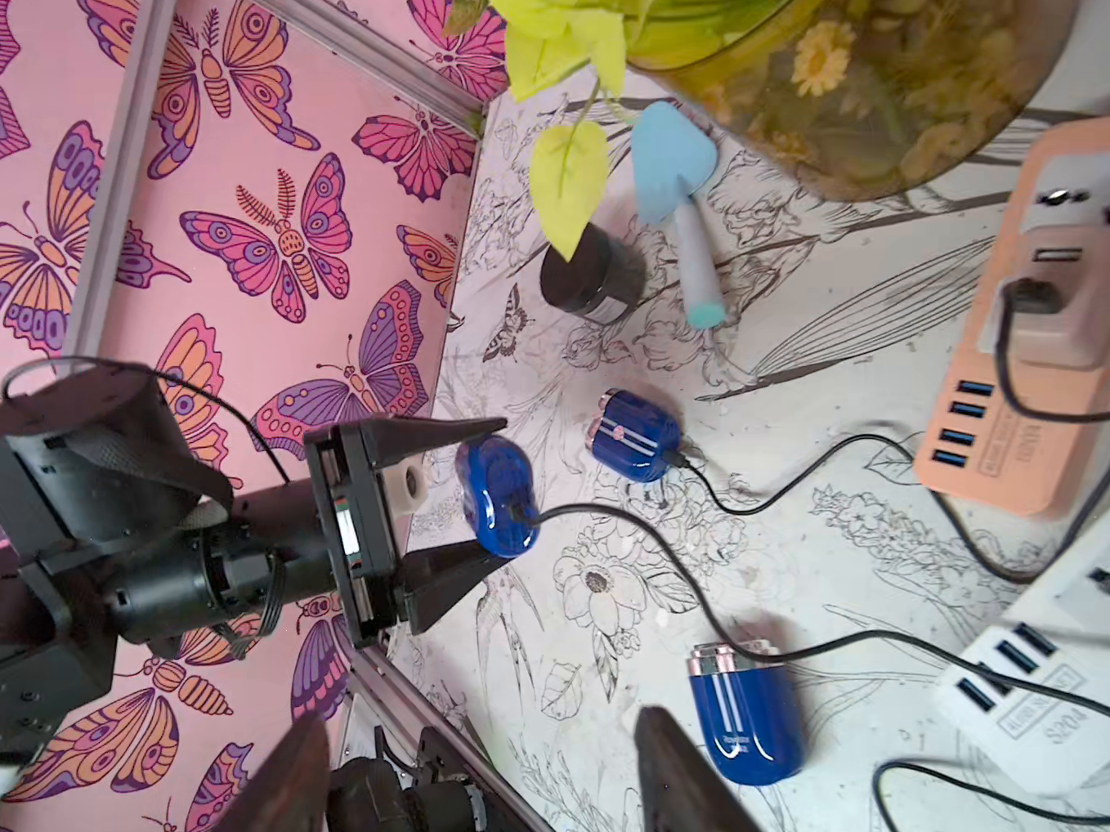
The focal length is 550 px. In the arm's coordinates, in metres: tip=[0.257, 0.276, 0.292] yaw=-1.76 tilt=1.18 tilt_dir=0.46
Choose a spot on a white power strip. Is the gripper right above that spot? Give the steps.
White power strip: pixel (1074, 637)
Where the gripper would land: (989, 696)
Offset right in the image: about 0.031 m
Offset up in the image: about 0.021 m
Image right, in the arm's axes = (cos(yaw), sin(yaw)) = (cos(-1.76), sin(-1.76)) = (-0.188, -0.982)
Image up, in the arm's axes = (-sin(yaw), cos(yaw)) = (0.982, -0.188)
Move = offset right * image right + offset up * image up = 0.031 * (-0.188, -0.982) + 0.021 * (0.982, -0.188) = (0.015, -0.034) m
New position = tip + move = (0.257, 0.276) + (0.015, -0.034) = (0.272, 0.242) m
Distance to move = sqrt(0.015^2 + (-0.034)^2) = 0.037 m
Lined up (within 0.02 m)? 0.037 >= 0.02, so no
